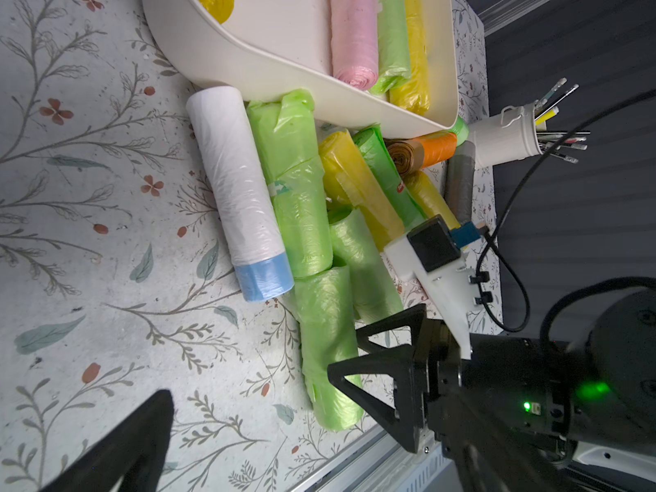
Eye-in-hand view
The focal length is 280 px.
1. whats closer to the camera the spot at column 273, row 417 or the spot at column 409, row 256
spot at column 409, row 256
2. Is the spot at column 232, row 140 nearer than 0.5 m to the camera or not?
Yes.
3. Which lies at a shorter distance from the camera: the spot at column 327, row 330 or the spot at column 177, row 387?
spot at column 177, row 387
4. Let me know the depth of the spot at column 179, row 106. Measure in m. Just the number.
0.204
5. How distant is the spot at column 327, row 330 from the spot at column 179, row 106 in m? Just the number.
0.209
